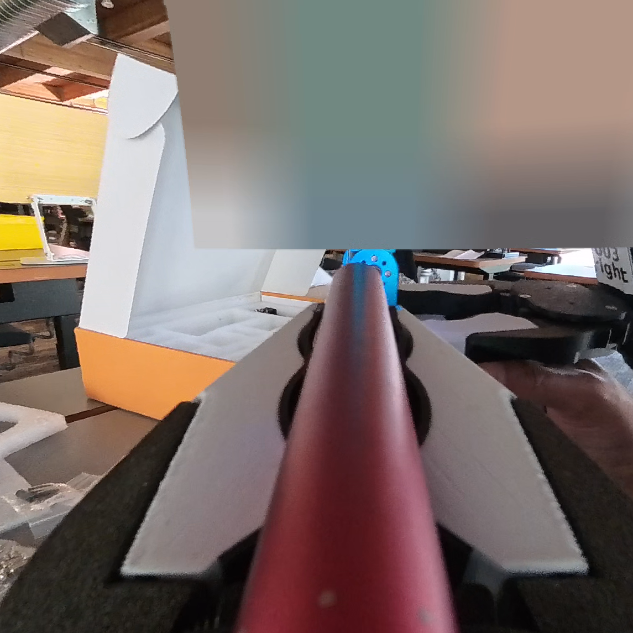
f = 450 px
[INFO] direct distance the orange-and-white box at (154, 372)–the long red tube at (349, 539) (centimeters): 46.1
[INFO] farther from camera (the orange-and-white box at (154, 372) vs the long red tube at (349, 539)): orange-and-white box
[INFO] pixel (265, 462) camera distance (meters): 0.078
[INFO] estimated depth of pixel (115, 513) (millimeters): 72
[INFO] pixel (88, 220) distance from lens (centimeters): 209.9
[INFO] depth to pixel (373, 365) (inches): 3.6
